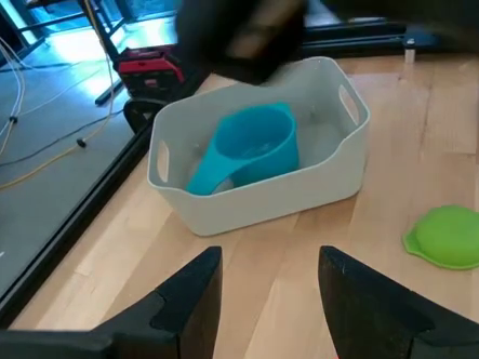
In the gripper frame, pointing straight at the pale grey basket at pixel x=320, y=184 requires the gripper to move down.
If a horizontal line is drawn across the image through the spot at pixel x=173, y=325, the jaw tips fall above it.
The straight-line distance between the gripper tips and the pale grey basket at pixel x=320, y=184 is 200 millimetres.
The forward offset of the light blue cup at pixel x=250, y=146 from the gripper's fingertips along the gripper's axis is 298 millimetres.
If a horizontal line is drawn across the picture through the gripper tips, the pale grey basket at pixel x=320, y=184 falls above it.
